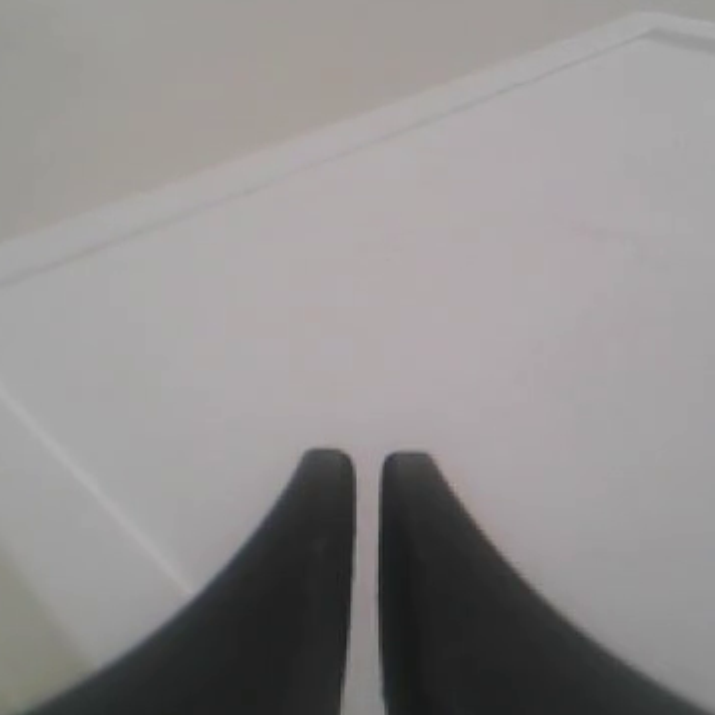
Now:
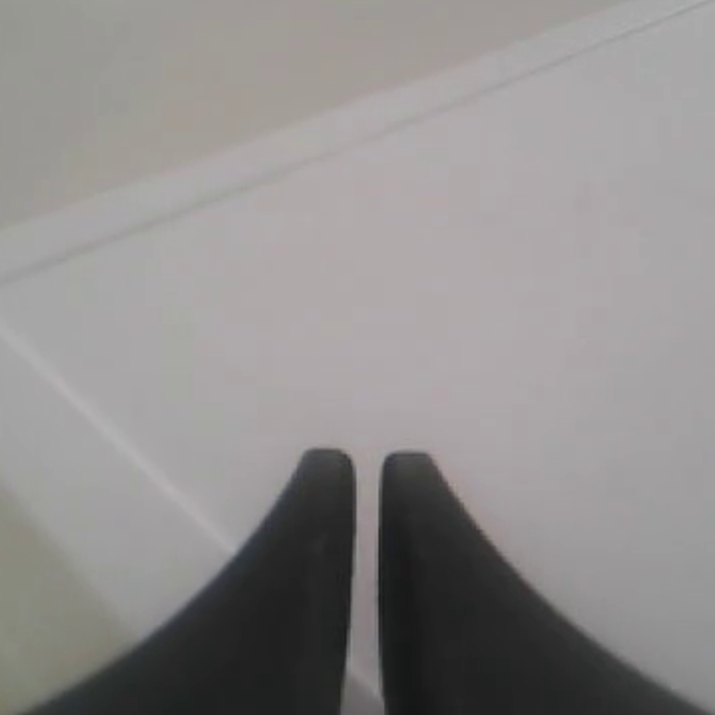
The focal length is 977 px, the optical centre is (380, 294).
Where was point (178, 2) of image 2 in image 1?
[188, 57]
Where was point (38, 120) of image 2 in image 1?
[56, 171]
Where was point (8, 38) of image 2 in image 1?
[28, 96]
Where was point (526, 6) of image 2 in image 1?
[525, 51]
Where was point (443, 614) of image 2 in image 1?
on the gripper
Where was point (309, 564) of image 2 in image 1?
on the gripper
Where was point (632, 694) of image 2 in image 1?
on the gripper
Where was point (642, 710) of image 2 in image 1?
on the gripper
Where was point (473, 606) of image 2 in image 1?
on the gripper
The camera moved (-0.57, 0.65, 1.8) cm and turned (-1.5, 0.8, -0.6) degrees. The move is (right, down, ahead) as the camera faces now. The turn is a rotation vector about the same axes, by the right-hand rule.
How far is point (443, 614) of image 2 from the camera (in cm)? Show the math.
Same point in image 1: it moves with the camera, so can't triangulate
Depth ≈ 7.7 cm
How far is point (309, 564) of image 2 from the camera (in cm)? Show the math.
Same point in image 1: it moves with the camera, so can't triangulate
Depth ≈ 8.7 cm
